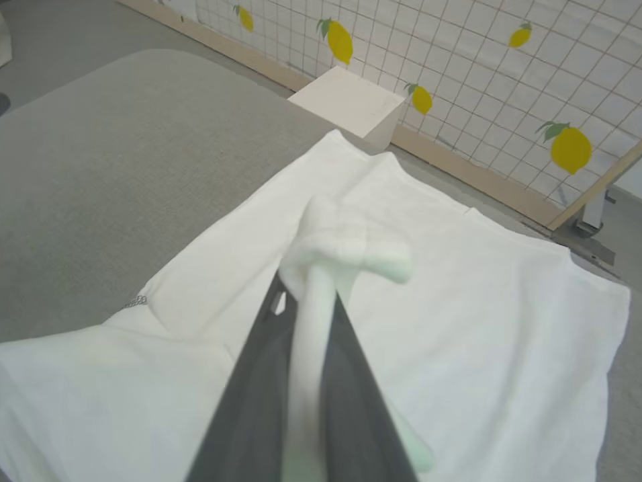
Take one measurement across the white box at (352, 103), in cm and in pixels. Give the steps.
Real size ≈ 24.6 cm
Edge pixels: (311, 82), (395, 125)
Apparent size = √((395 − 311)² + (125 − 82)²) = 94 px
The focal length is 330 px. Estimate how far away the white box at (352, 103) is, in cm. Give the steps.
Distance from the camera = focal length × real size / apparent size = 330 × 24.6 / 94 = 86.4 cm
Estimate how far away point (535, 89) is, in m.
0.649
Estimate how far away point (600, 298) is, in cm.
30.4
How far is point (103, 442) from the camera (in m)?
0.223
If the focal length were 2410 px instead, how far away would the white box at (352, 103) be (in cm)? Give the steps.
Distance from the camera = focal length × real size / apparent size = 2410 × 24.6 / 94 = 630.7 cm
